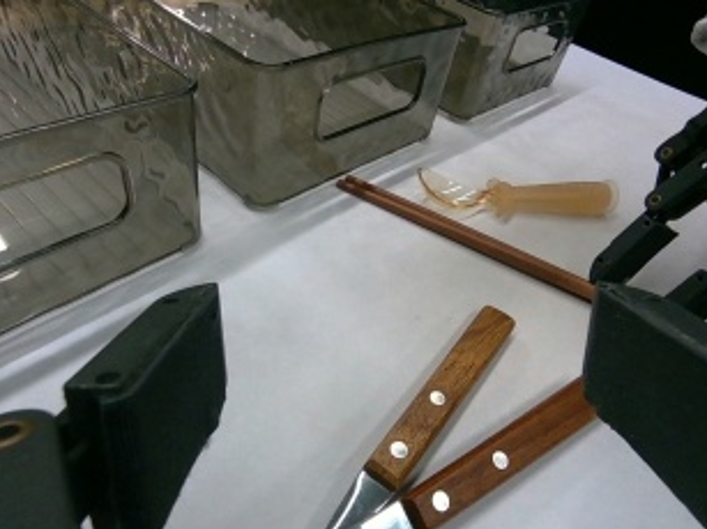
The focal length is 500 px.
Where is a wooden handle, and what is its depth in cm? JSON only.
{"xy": [394, 458], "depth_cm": 16.3}
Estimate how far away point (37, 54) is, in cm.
27.4
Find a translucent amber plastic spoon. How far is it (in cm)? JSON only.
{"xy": [560, 198], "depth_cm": 29.4}
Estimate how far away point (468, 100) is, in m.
0.35
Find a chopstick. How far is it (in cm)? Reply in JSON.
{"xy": [514, 258], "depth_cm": 25.8}
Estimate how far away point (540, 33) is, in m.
0.36
